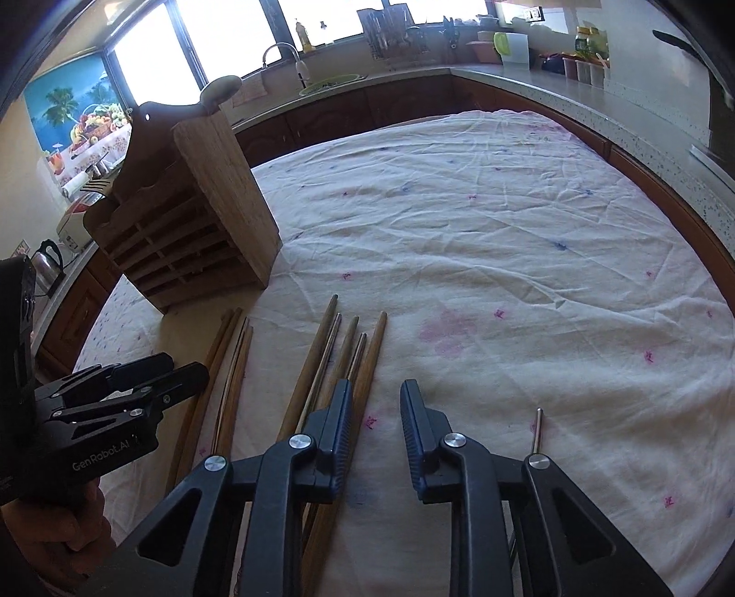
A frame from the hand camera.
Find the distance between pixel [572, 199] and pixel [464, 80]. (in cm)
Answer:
Approx. 87.1 centimetres
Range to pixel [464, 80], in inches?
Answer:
Approx. 26.8 inches
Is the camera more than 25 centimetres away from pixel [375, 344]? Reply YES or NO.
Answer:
NO
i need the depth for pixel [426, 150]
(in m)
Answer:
Approx. 0.293 metres
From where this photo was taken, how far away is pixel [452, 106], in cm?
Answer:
Approx. 90.9 centimetres
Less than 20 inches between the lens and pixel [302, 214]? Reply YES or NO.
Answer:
YES
